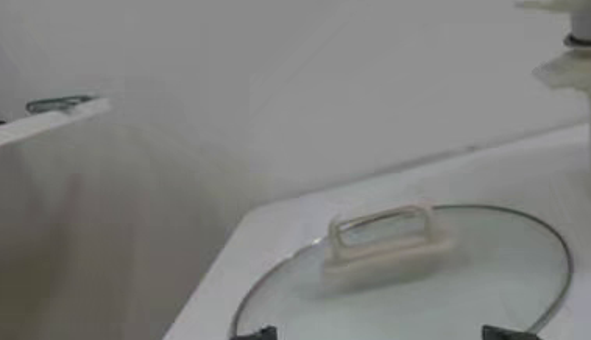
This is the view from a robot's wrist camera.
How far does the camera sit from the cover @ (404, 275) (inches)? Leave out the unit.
17.2

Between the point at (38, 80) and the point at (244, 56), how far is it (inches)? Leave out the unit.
12.5

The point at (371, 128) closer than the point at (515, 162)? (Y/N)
N.

